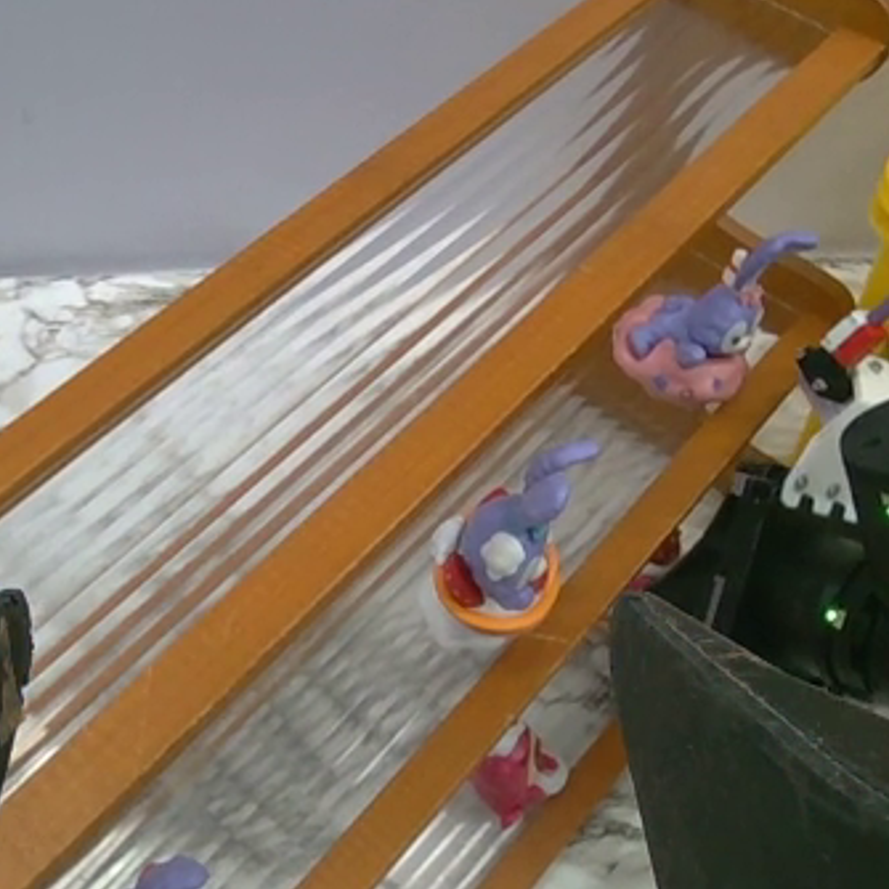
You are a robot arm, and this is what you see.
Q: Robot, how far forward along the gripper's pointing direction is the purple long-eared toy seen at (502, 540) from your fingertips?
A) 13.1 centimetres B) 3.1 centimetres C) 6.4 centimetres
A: A
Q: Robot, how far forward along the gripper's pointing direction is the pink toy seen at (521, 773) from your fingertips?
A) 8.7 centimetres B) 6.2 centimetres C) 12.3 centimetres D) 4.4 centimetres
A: C
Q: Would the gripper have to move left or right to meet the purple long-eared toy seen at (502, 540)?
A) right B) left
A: A
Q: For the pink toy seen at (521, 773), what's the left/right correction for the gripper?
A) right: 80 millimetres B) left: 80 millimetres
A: A
